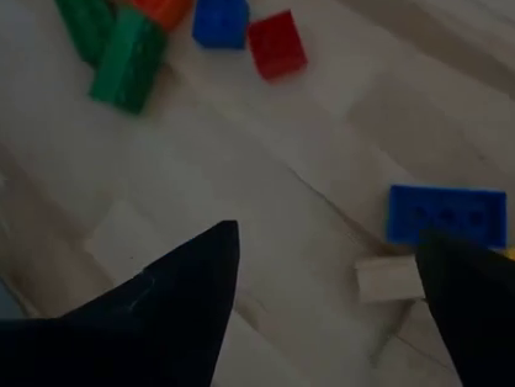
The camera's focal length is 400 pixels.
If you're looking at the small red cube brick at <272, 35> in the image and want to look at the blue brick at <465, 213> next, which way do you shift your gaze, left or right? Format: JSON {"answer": "right"}
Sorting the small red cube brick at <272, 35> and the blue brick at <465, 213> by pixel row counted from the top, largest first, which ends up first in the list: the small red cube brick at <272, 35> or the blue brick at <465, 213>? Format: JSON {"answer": "the blue brick"}
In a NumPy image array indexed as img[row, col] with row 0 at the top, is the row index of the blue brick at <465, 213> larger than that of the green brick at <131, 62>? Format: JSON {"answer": "yes"}
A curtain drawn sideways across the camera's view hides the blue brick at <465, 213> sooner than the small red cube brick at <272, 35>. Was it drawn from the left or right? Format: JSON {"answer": "right"}
